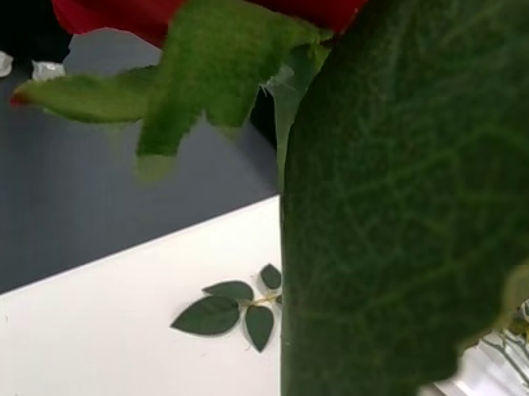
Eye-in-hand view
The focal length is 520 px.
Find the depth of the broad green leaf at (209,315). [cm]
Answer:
Estimated at 55.1 cm.
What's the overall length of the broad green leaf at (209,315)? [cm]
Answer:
6.4 cm, roughly.
